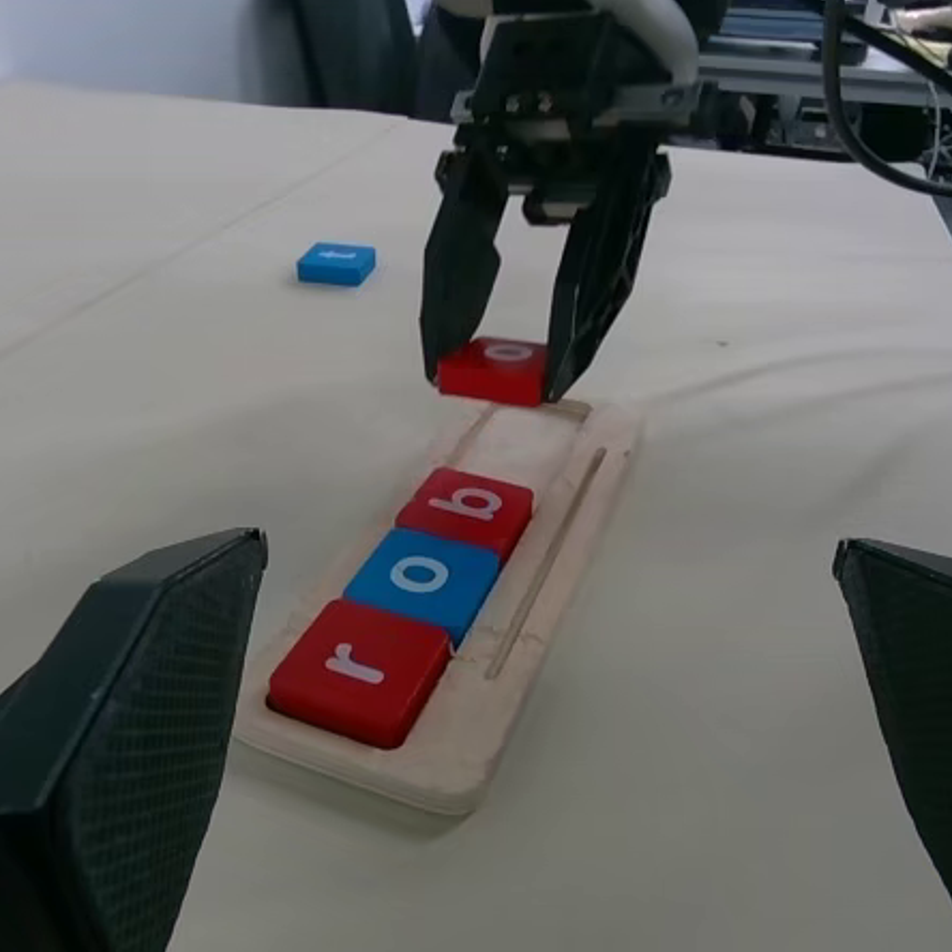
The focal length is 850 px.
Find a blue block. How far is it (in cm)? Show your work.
Pixel: (337, 262)
Edge pixels: (296, 264), (376, 264)
Size in the image = 376 − 296 = 80 px
Real size ≈ 3.8 cm
Distance from the camera = focal length × real size ÷ size in the image = 850 × 3.8 ÷ 80 = 40.4 cm
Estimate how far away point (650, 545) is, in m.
0.248
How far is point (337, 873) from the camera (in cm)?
15.8
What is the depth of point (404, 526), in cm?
22.8
